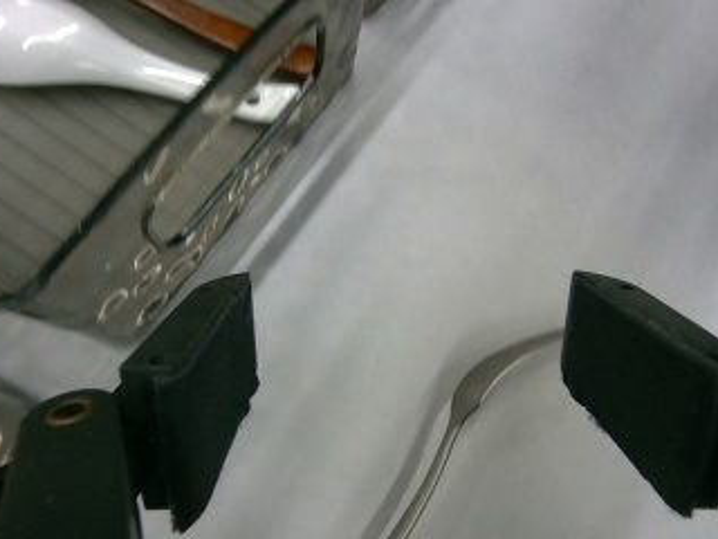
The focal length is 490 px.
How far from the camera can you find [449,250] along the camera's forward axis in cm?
19.7

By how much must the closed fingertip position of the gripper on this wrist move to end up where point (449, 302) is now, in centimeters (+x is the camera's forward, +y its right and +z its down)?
(7.8, 2.4, 0.5)

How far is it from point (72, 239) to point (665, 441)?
118 millimetres

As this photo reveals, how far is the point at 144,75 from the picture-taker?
0.191 m

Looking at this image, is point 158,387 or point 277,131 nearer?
point 158,387

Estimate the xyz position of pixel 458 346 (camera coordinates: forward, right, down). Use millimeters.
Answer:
(186, 38, 30)

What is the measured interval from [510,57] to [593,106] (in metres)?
0.046

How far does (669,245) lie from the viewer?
0.210 meters

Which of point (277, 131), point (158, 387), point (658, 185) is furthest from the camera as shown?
point (658, 185)

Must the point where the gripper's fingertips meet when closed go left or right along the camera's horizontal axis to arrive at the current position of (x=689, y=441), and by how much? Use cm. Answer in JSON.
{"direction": "right", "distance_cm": 3.6}

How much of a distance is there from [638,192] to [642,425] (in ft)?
0.560

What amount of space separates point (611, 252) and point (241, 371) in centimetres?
17.5

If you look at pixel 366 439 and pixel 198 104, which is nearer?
pixel 198 104

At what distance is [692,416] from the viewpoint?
0.068 meters

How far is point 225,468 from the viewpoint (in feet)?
0.543

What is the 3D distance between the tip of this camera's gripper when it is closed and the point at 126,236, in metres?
0.073

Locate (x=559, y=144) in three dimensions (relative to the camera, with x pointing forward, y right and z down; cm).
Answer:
(21.8, 9.1, -5.6)

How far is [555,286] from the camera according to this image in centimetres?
19.8

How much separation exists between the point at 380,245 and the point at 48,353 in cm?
12.5

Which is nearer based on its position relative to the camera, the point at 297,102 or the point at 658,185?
the point at 297,102

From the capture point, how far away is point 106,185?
18.7 centimetres

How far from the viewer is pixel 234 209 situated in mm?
181

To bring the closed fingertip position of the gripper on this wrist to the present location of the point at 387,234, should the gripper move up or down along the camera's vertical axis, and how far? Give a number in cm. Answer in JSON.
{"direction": "up", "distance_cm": 2.2}

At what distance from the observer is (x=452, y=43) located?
22.7 centimetres

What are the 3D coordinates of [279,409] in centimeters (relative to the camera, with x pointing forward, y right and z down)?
(17.3, -2.8, 5.0)

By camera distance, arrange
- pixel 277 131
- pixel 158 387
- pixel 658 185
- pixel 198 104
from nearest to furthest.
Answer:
pixel 158 387, pixel 198 104, pixel 277 131, pixel 658 185
